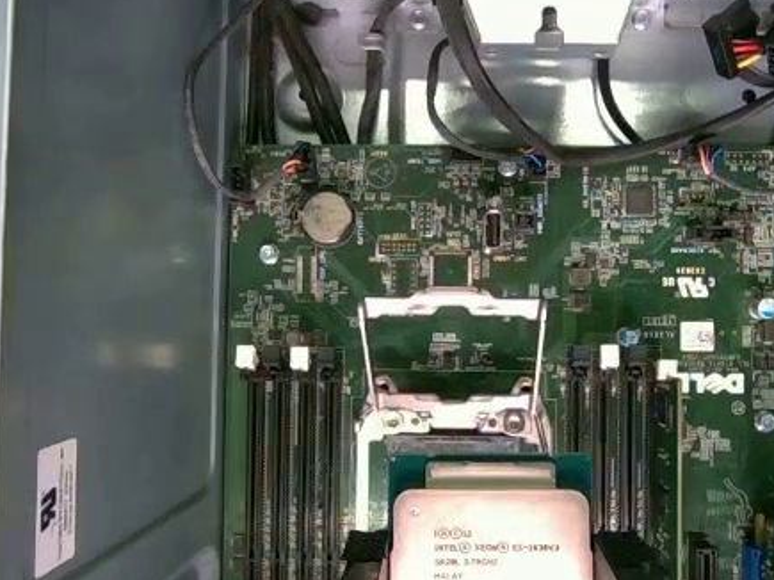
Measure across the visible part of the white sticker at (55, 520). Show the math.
Physical size ~ 3.0 cm
Endpoints: (55, 443), (55, 568)
Apparent size = 568 - 443 = 125 px
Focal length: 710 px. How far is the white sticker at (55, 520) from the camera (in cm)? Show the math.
Depth = focal length * physical size / apparent size = 710 * 3.0 / 125 = 17.0 cm
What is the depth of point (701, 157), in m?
0.259
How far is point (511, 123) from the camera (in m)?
0.233
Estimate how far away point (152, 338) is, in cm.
22.1
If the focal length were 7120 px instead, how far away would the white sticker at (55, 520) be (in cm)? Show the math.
Depth = focal length * physical size / apparent size = 7120 * 3.0 / 125 = 170.9 cm
